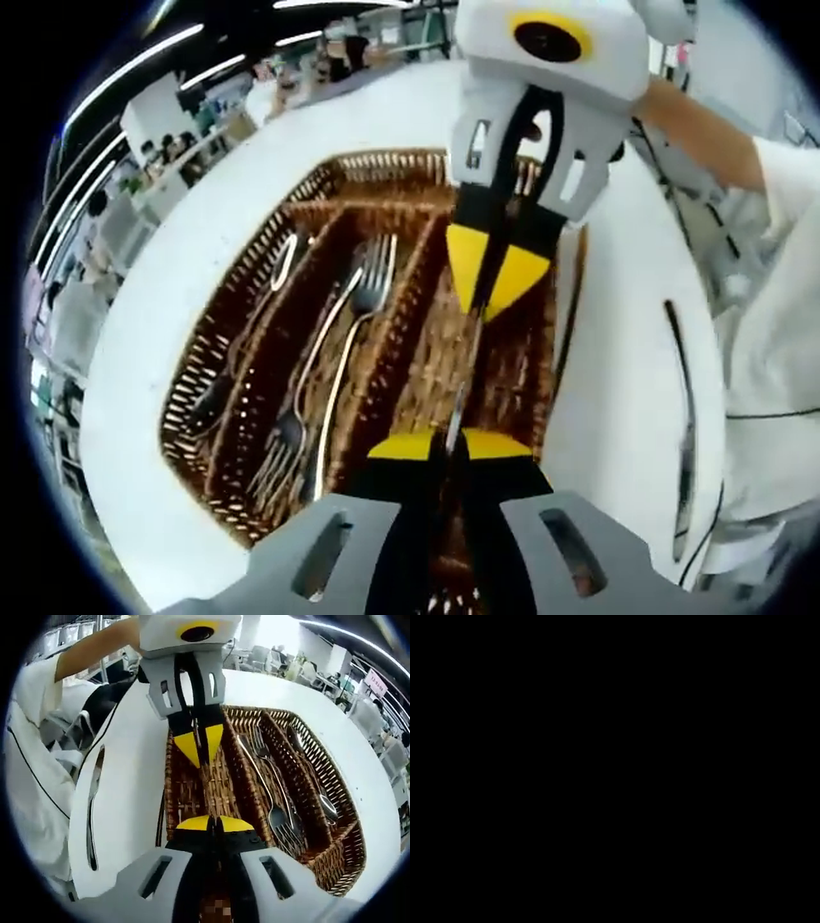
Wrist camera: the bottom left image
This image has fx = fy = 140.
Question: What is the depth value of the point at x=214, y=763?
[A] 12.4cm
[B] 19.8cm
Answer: [B]

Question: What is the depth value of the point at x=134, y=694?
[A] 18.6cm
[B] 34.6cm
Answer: [B]

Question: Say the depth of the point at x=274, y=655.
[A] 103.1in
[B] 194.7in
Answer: [A]

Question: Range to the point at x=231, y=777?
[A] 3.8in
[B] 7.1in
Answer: [B]

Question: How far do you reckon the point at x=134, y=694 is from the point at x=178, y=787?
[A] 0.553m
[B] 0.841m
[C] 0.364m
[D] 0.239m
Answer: [C]

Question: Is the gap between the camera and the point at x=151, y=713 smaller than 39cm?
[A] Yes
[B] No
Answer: [A]

